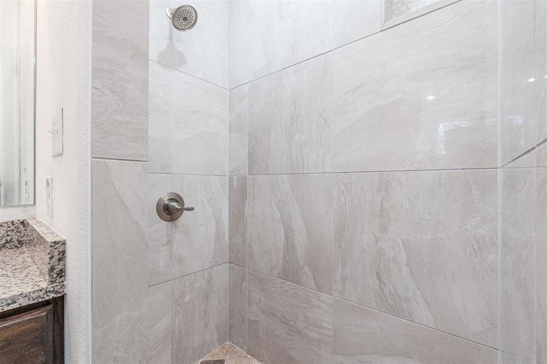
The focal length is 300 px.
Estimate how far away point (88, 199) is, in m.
0.562
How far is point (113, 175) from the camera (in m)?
0.587
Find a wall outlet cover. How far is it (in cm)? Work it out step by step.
Position in the image: (49, 196)
Edge pixels: (49, 178), (50, 217)
Size in the image = √((50 - 49)² + (217 - 178)²) = 39 px
Real size ≈ 11.1 cm
Distance from the camera = focal length · real size / size in the image = 300 · 11.1 / 39 = 85.4 cm
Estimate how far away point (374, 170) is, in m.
0.858
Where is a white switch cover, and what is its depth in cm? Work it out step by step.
Position in the image: (56, 134)
Edge pixels: (55, 156), (60, 108)
Size in the image = √((60 - 55)² + (156 - 108)²) = 48 px
Real size ≈ 11.5 cm
Distance from the camera = focal length · real size / size in the image = 300 · 11.5 / 48 = 71.9 cm
